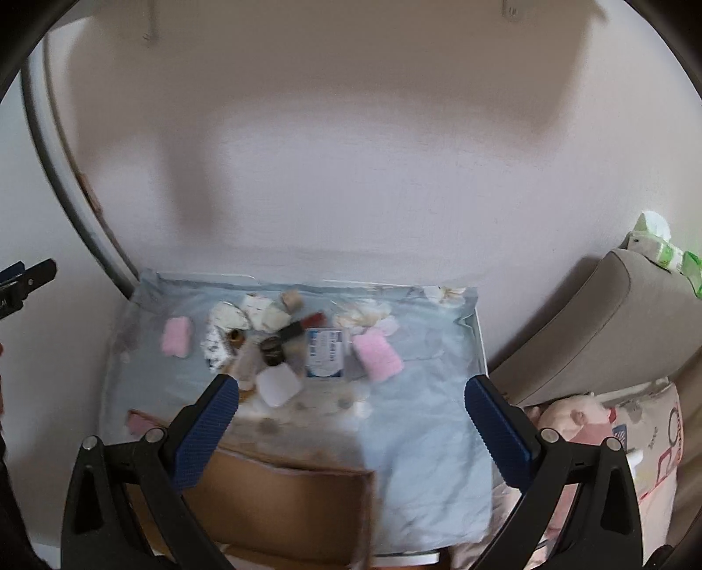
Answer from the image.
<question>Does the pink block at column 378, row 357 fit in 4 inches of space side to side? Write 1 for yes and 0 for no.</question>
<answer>1</answer>
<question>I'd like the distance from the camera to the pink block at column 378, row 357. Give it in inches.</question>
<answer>16.0 inches.</answer>
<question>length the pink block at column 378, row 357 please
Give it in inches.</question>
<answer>3.2 inches.</answer>
